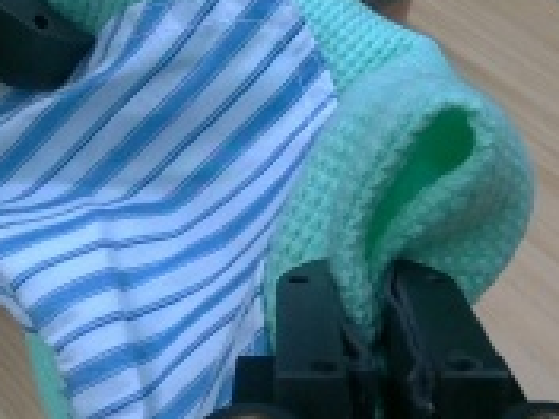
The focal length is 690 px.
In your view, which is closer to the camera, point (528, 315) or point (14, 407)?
point (14, 407)

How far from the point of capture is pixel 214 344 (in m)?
0.123

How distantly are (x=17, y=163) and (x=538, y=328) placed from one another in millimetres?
238

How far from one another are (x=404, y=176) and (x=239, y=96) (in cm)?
4.9

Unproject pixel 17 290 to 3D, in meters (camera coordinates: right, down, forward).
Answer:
(-0.046, 0.014, 0.123)

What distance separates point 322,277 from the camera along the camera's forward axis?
0.097 meters

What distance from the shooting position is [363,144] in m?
0.102

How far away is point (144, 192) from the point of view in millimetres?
144

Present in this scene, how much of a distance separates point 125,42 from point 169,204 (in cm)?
3.2

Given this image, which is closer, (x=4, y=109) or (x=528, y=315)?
(x=4, y=109)

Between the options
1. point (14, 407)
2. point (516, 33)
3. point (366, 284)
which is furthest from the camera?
point (516, 33)

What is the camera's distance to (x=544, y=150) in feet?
1.238

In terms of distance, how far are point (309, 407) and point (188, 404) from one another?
0.159ft

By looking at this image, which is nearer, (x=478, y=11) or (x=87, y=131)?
(x=87, y=131)

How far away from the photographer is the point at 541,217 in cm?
34.4

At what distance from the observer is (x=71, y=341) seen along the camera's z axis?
116 millimetres

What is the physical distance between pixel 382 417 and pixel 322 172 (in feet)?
0.126

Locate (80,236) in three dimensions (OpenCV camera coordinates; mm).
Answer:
(-38, 5, 133)

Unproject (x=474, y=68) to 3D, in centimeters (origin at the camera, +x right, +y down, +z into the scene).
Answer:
(11.9, -8.5, 42.5)

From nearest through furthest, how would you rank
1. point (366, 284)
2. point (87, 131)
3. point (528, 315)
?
point (366, 284), point (87, 131), point (528, 315)

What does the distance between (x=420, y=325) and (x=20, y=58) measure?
4.07 inches

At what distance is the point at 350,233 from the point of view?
9.9 cm

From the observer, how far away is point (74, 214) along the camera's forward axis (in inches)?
5.46
